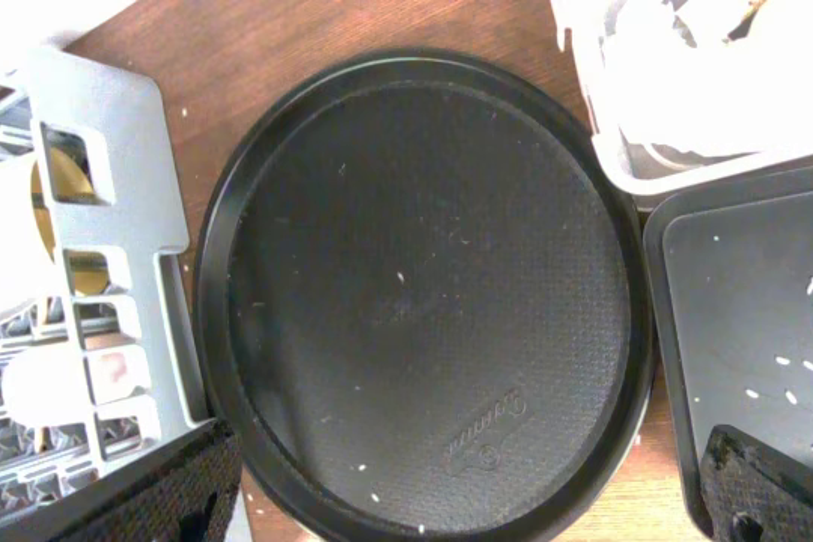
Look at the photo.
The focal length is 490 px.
**Question:** The black tray @ 752,234: how far in front of the fingers, along the direction the hand points? Give it in inches. Leave out the unit.
**Answer:** 7.2

**Question:** right of the claw: the black tray @ 752,234? (yes/no)
**Answer:** Yes.

